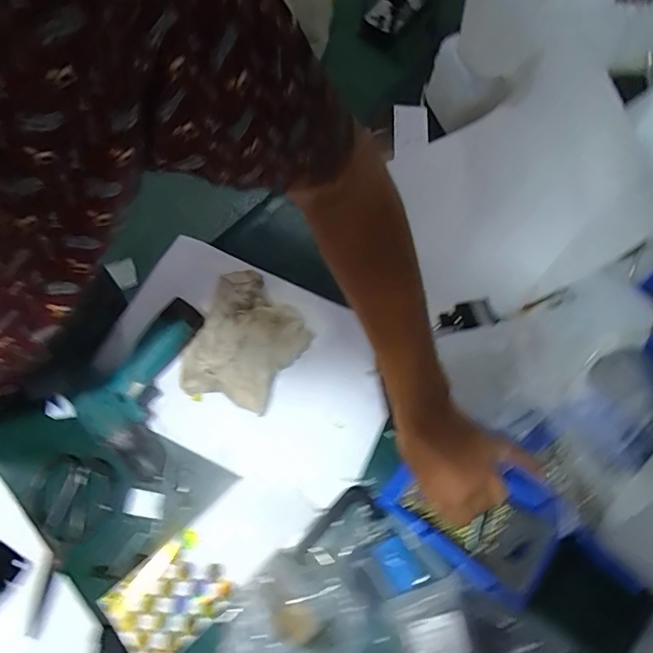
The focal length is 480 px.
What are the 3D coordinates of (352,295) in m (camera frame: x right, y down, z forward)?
(0.024, -0.029, 0.454)

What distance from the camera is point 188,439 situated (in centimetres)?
63.6

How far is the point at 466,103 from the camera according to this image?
730mm

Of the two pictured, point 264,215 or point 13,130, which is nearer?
point 13,130

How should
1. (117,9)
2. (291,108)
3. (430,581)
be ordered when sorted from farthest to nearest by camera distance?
1. (430,581)
2. (291,108)
3. (117,9)

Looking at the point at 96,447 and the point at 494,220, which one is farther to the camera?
the point at 494,220

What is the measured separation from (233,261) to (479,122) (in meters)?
0.400

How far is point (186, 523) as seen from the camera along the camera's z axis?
60.0 cm

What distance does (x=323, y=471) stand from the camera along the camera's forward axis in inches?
24.67

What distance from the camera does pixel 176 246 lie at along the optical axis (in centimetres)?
71.2

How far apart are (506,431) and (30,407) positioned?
1.987 ft

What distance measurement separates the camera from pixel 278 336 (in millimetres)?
655

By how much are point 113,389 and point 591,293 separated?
610 millimetres

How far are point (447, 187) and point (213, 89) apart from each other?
536mm

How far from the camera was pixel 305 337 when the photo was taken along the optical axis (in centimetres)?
65.4

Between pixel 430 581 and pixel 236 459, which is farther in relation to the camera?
pixel 236 459

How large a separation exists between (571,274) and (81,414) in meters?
0.643

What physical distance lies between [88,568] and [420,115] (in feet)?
2.506

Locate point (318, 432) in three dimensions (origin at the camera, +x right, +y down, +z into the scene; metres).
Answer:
(-0.011, 0.142, 0.648)

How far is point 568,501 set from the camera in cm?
55.2

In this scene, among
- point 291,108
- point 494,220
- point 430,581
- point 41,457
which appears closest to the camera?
point 291,108

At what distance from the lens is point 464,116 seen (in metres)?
0.759

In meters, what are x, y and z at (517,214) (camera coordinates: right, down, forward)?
(0.265, -0.156, 0.670)
